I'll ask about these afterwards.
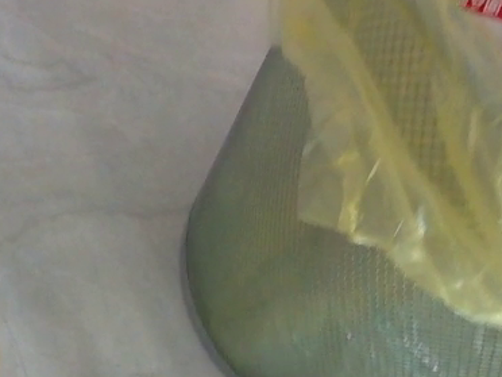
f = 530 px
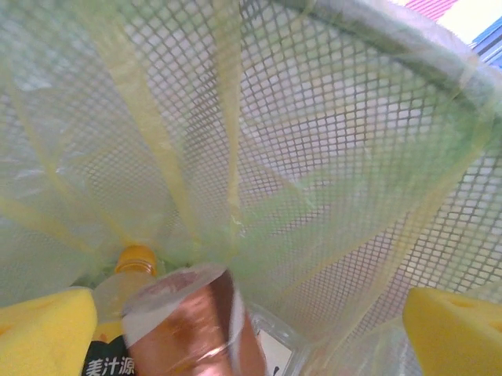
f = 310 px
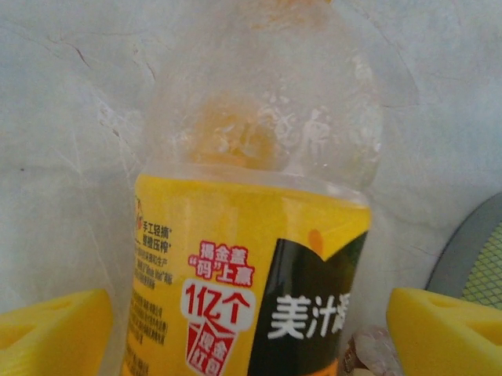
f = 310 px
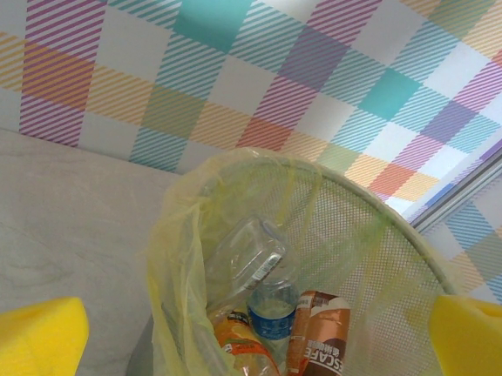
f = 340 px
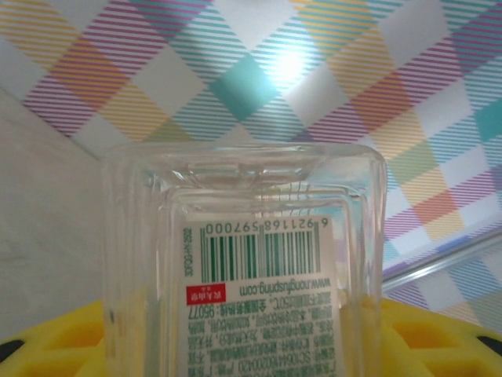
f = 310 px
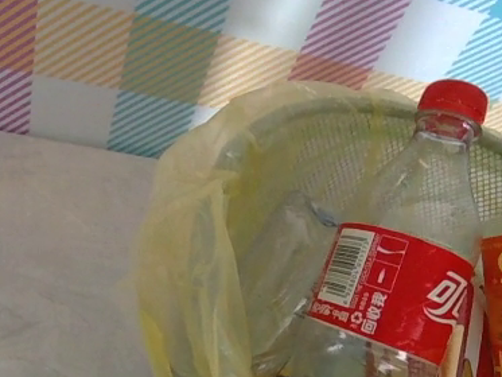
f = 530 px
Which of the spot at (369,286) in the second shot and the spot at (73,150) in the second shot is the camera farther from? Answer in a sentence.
Of the two, the spot at (369,286) in the second shot and the spot at (73,150) in the second shot, the farther is the spot at (369,286) in the second shot.

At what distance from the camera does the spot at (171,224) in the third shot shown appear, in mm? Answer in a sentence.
Seen from the camera, the spot at (171,224) in the third shot shown lies at a depth of 63 mm.

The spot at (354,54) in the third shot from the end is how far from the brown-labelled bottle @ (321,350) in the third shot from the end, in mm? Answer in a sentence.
The brown-labelled bottle @ (321,350) in the third shot from the end and the spot at (354,54) in the third shot from the end are 447 mm apart.

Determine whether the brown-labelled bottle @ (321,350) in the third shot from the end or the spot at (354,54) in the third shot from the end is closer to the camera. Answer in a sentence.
Depth-wise, of the brown-labelled bottle @ (321,350) in the third shot from the end and the spot at (354,54) in the third shot from the end, the nearer is the brown-labelled bottle @ (321,350) in the third shot from the end.

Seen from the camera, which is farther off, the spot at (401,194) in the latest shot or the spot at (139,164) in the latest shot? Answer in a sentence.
In terms of distance to the camera, between the spot at (401,194) in the latest shot and the spot at (139,164) in the latest shot the larger belongs to the spot at (139,164) in the latest shot.

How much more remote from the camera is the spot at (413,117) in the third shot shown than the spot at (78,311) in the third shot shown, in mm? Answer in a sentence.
The spot at (413,117) in the third shot shown is farther from the camera than the spot at (78,311) in the third shot shown by 80 mm.

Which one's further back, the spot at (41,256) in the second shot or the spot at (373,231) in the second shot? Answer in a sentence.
Of the spot at (41,256) in the second shot and the spot at (373,231) in the second shot, the one with the larger depth is the spot at (41,256) in the second shot.

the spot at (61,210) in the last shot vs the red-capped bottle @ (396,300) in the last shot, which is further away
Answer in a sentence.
Comparing how far the spot at (61,210) in the last shot and the red-capped bottle @ (396,300) in the last shot are from the camera, the farther is the spot at (61,210) in the last shot.

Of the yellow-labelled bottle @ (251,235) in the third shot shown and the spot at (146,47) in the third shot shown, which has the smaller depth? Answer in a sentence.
For the yellow-labelled bottle @ (251,235) in the third shot shown versus the spot at (146,47) in the third shot shown, closer to the camera is the yellow-labelled bottle @ (251,235) in the third shot shown.

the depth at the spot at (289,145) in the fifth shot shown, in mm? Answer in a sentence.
From where the picture was taken, the spot at (289,145) in the fifth shot shown is about 595 mm away.

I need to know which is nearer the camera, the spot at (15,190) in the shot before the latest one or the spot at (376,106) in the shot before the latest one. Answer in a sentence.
Comparing how far the spot at (15,190) in the shot before the latest one and the spot at (376,106) in the shot before the latest one are from the camera, the nearer is the spot at (15,190) in the shot before the latest one.

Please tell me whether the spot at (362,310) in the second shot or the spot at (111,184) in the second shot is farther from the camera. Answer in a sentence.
Out of the spot at (362,310) in the second shot and the spot at (111,184) in the second shot, the one further from the camera is the spot at (362,310) in the second shot.

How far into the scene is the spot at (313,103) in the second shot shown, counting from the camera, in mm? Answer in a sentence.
The spot at (313,103) in the second shot shown has a depth from the camera of 106 mm.

